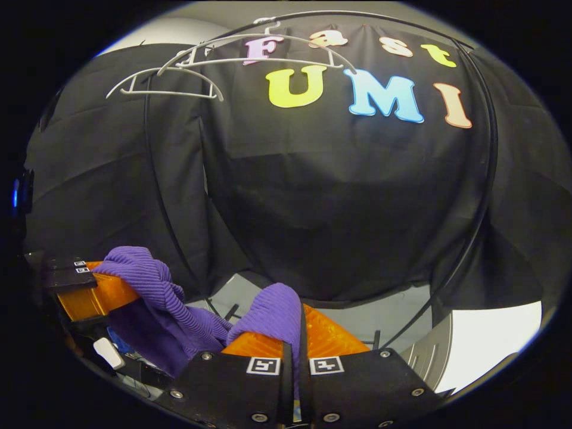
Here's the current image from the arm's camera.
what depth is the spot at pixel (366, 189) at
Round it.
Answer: 71 centimetres
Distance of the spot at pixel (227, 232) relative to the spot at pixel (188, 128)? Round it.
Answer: 74 centimetres
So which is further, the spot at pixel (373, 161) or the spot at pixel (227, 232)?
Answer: the spot at pixel (227, 232)
